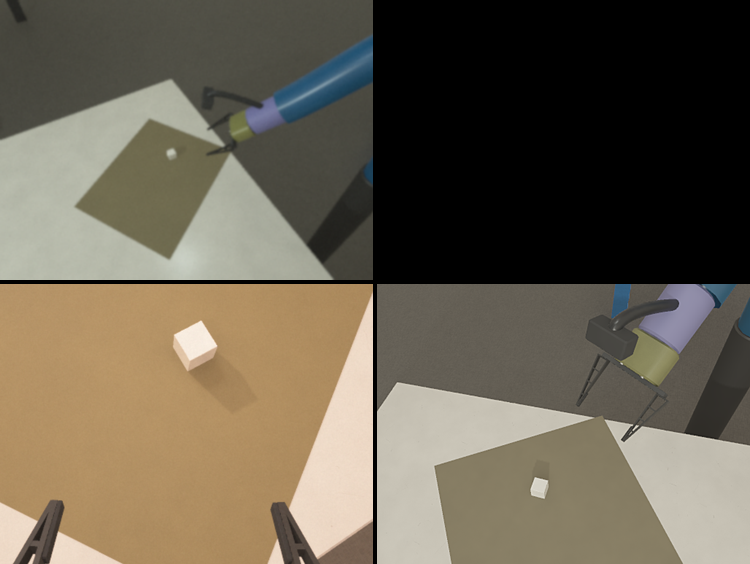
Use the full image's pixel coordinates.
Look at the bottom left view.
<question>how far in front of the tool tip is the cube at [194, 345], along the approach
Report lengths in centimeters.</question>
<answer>around 12.1 cm</answer>
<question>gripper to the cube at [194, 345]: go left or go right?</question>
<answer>right</answer>
